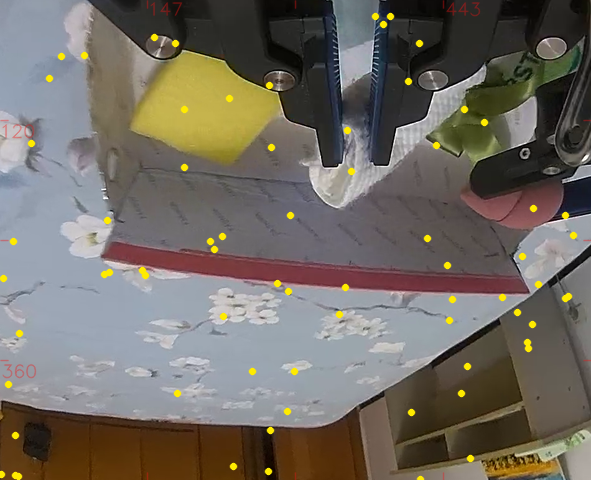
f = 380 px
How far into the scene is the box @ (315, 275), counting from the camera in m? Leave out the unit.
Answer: 0.213
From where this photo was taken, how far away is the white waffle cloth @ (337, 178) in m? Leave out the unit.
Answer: 0.138
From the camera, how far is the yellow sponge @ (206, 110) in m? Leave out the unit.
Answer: 0.188
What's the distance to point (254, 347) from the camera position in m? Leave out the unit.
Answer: 0.557
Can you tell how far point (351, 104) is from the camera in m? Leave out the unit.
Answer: 0.123
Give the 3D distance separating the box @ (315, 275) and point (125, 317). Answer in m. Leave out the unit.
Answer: 0.355
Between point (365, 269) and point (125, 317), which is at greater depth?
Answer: point (125, 317)
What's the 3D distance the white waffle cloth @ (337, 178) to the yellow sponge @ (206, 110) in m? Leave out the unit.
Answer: 0.092
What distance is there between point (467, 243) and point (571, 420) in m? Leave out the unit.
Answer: 1.315
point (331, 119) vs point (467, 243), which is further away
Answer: point (467, 243)
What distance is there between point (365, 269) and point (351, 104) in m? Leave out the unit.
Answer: 0.122
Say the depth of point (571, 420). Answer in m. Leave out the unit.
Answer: 1.010
